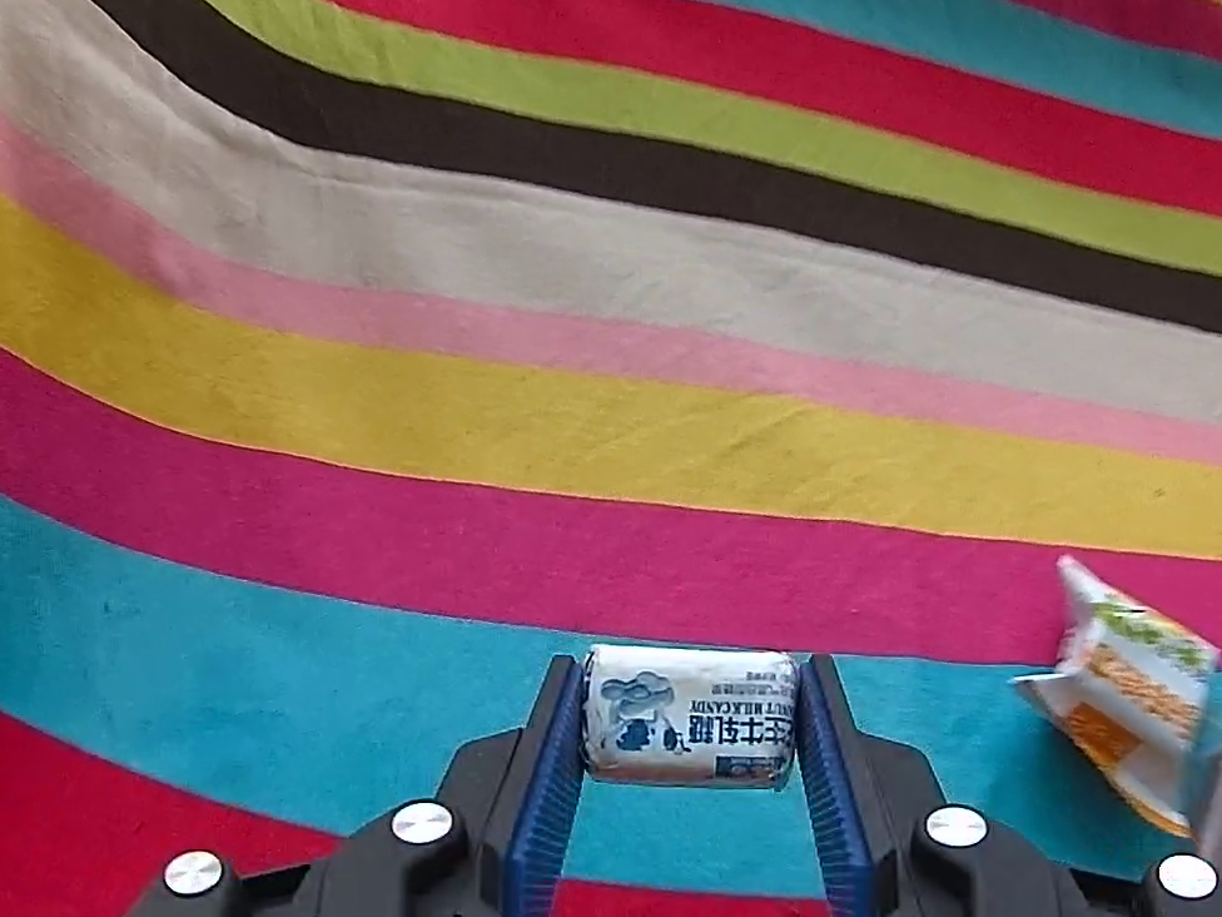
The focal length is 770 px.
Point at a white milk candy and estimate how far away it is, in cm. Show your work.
Location: (691, 719)
Endpoints: (686, 787), (691, 649)
Apparent span = √((691 − 686)² + (787 − 649)²) = 138 px
Physical span ≈ 2.1 cm
Depth = focal length × physical span ÷ apparent span = 770 × 2.1 ÷ 138 = 11.7 cm
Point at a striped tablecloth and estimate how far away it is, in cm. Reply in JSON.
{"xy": [695, 308], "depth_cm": 27.0}
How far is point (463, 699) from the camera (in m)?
0.184
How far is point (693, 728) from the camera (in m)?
0.110
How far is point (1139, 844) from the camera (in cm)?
16.0
